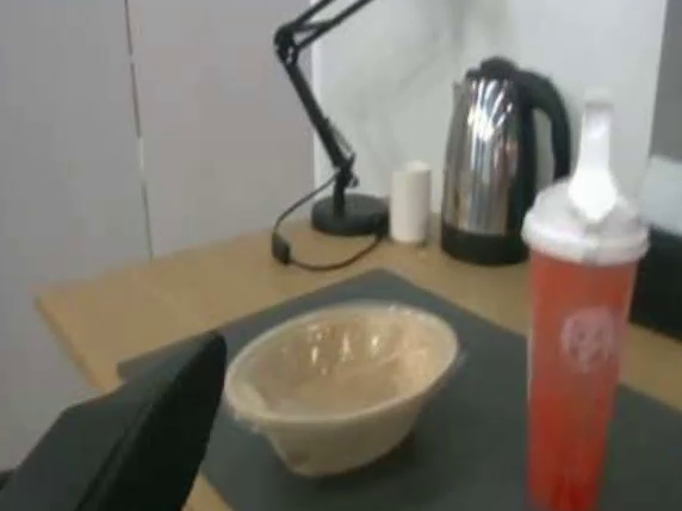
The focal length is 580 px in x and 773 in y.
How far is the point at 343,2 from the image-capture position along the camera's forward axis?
1.316m

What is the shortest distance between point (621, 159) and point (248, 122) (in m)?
0.903

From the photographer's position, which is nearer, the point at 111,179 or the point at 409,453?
the point at 409,453

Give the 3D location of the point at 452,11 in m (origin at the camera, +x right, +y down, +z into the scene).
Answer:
(0.210, -0.342, 1.072)

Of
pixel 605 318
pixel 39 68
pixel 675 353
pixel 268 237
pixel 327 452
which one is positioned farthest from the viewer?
pixel 39 68

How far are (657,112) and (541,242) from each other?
536mm

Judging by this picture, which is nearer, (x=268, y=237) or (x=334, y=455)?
(x=334, y=455)

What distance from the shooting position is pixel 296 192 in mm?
1529

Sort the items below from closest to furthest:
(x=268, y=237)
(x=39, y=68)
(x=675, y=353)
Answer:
(x=675, y=353) < (x=268, y=237) < (x=39, y=68)

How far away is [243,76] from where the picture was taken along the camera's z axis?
4.688 feet

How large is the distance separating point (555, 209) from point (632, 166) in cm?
52.5

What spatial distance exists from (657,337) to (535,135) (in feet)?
1.115

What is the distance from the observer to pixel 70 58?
1.291 metres

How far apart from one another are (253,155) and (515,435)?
3.477ft

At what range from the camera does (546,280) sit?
1.295 feet

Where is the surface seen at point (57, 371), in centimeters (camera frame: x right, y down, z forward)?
(-64.9, 20.3, 141.0)

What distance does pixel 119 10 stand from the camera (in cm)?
130.7

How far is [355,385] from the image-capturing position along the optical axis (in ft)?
1.843

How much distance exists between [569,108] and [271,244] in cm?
52.1

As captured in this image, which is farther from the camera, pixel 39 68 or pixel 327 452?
pixel 39 68

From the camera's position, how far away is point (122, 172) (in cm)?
137.4

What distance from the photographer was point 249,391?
1.609 ft

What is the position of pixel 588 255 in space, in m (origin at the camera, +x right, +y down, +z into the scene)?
(0.164, 0.000, 0.366)
